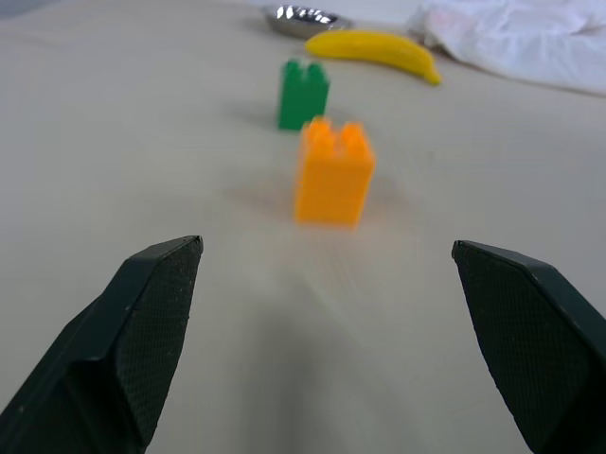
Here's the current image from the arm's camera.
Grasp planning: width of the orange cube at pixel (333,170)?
4 cm
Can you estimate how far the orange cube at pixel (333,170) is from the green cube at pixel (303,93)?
11 cm
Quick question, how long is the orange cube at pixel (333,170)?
5 cm
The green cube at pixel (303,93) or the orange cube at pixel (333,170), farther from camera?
the green cube
